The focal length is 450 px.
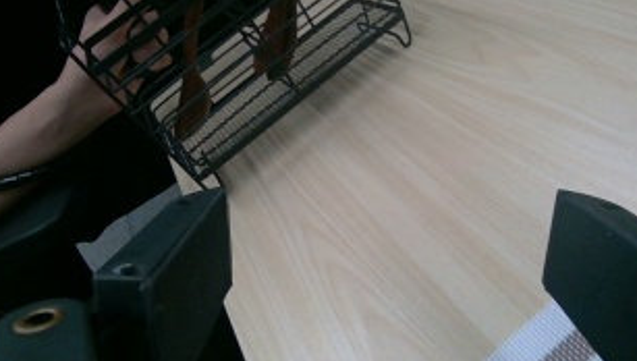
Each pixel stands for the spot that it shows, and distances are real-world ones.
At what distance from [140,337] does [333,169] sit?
0.825 feet

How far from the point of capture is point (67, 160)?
0.437 meters

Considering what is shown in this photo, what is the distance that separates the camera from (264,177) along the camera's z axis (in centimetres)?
34.7

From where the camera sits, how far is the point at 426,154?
27.8 cm

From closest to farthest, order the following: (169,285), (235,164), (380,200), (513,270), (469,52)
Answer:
(169,285), (513,270), (380,200), (469,52), (235,164)

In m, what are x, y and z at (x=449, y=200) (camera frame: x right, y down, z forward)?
(0.073, 0.011, 0.247)

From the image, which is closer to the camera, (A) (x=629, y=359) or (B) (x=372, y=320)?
(A) (x=629, y=359)

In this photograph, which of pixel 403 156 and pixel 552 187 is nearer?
pixel 552 187

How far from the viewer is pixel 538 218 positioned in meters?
0.214

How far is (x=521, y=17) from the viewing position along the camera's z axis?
31.6cm

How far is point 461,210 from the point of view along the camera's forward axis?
23.9cm

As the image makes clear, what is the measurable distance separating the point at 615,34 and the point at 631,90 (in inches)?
2.04

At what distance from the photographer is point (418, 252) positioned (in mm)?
236

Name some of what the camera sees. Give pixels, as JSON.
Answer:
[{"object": "basket", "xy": [247, 46]}]

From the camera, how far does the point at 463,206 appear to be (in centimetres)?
24.0

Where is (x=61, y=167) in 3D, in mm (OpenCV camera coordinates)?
(-240, -13, 435)

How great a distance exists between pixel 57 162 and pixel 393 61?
0.320 meters

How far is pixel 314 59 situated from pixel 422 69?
0.125m
